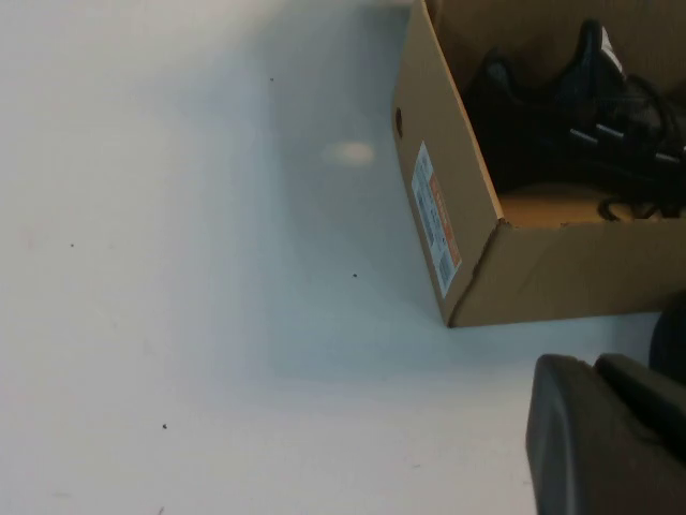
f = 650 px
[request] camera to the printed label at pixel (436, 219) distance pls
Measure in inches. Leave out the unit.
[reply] 17.9
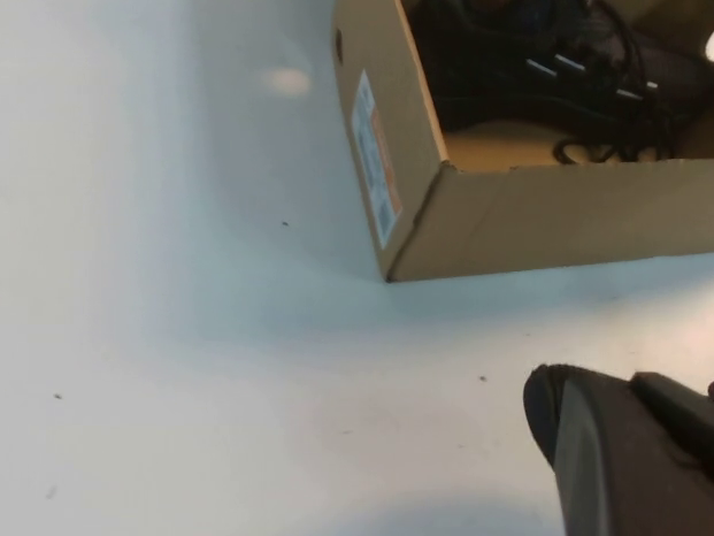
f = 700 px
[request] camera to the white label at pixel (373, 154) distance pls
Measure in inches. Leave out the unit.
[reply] 17.4
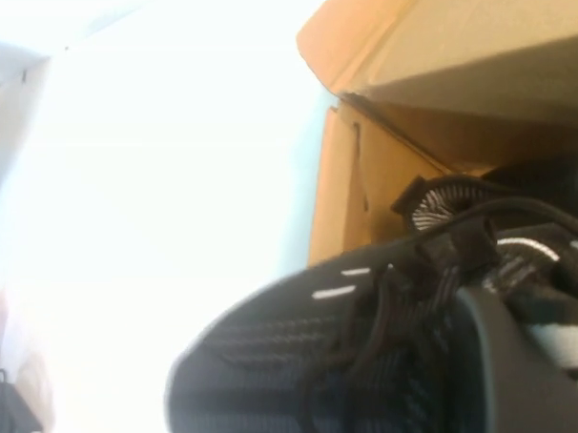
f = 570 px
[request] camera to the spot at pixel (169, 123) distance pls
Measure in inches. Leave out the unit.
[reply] 25.7
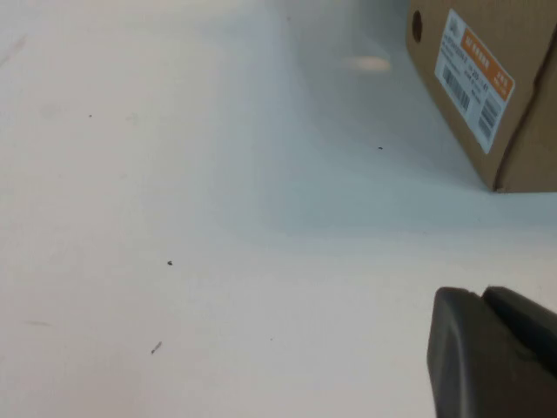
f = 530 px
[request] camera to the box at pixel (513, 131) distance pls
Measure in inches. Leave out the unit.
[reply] 11.9
